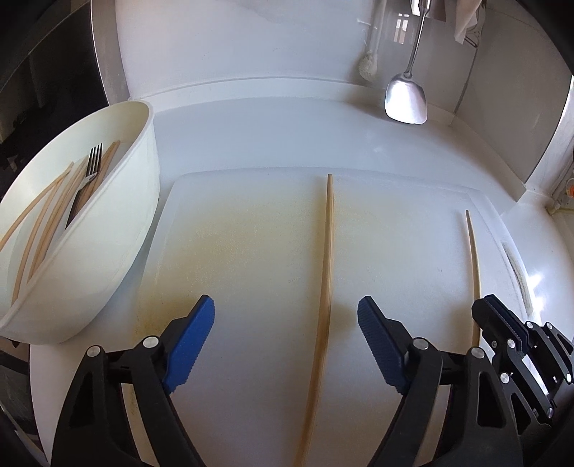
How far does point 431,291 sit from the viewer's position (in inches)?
5.16

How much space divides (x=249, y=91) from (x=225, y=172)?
24.8 centimetres

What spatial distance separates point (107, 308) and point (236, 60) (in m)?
0.403

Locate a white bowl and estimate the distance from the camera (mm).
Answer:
(118,230), 107 mm

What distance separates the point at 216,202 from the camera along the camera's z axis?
0.556ft

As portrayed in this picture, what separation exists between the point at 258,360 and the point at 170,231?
0.112 meters

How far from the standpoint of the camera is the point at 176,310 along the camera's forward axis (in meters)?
0.118

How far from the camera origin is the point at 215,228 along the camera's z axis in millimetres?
154

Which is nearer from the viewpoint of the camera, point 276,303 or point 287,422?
point 287,422

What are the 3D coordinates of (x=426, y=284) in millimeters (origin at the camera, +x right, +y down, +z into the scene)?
(100, 32, 134)

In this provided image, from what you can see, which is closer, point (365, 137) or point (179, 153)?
point (179, 153)

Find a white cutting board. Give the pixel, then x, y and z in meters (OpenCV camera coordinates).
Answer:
[233, 251], at (-0.035, 0.008, 0.144)

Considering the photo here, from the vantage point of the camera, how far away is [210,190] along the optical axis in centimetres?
17.7

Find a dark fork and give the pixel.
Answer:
(88, 179)

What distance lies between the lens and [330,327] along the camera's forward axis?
0.118 m

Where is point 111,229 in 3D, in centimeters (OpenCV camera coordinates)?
(-10.3, -0.6, 10.0)

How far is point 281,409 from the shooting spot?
0.090 m

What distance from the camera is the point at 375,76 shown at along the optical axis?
30.6 cm

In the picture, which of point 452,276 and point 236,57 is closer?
point 452,276

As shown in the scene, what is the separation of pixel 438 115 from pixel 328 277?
0.519 m
